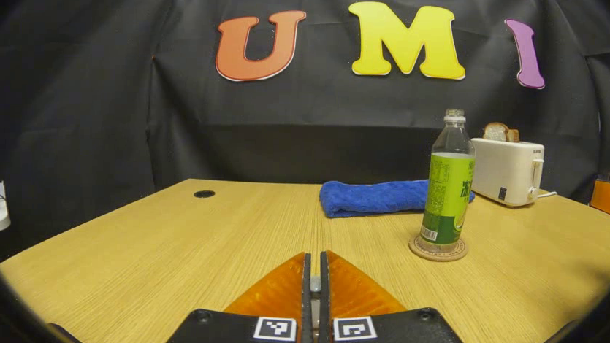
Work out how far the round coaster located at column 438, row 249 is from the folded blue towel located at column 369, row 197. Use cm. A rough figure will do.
22
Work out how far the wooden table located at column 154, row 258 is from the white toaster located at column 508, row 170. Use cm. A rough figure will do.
67
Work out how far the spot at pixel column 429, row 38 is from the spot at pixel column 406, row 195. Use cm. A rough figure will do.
54
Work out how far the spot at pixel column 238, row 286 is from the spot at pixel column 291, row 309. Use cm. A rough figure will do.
16
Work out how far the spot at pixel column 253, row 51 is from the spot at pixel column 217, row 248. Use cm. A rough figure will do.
67
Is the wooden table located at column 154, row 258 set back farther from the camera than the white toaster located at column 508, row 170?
no
